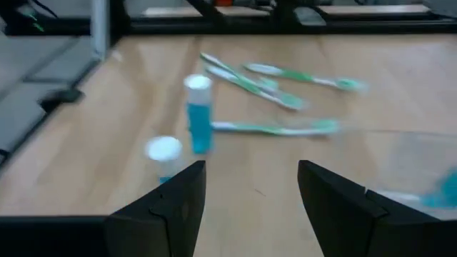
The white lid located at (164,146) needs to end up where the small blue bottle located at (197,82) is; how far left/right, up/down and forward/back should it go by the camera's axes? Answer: 0.6 in right, 2.2 in up and 2.2 in forward
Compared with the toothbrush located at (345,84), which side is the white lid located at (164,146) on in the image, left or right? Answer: Left
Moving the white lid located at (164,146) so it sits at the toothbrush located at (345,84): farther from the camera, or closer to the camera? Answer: Farther
